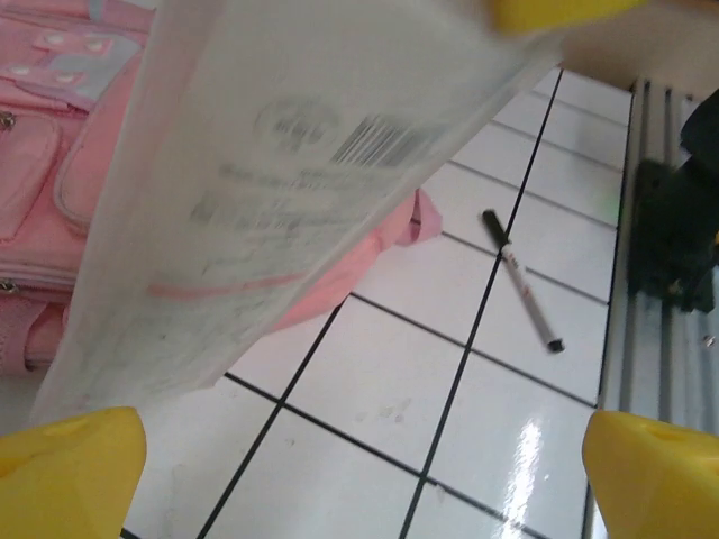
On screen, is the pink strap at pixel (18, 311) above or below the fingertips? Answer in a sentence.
In the photo, the pink strap at pixel (18, 311) is above the fingertips.
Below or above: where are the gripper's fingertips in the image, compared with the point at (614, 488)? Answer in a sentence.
The gripper's fingertips appear above the point at (614, 488) in the image.
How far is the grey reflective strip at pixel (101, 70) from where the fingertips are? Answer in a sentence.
Measured at the fingertips, my distance to the grey reflective strip at pixel (101, 70) is 15.6 inches.
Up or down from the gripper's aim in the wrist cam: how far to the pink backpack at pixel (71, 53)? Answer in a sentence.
According to the wrist camera, the pink backpack at pixel (71, 53) sits relative to the claw's center line at 2.9 inches up.
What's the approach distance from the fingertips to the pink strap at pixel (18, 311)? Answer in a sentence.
Measured along the approach axis, the fingertips are short of the pink strap at pixel (18, 311) by 6.1 inches.
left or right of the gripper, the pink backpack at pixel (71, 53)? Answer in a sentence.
Compared with the jaws, the pink backpack at pixel (71, 53) is off to the left.
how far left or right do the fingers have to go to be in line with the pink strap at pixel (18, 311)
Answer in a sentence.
I need to move sideways to line up with the pink strap at pixel (18, 311), and the move is 8.1 inches to the left.
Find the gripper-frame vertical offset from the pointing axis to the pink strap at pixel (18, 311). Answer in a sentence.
The gripper's vertical error to the pink strap at pixel (18, 311), expressed in its own frame, is 2.6 inches down.
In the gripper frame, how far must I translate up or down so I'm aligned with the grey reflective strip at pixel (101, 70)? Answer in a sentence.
The up/down offset of the grey reflective strip at pixel (101, 70) from the tool axis, in the end effector's frame, is 2.4 inches up.
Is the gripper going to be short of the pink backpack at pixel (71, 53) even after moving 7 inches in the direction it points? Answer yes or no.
Yes
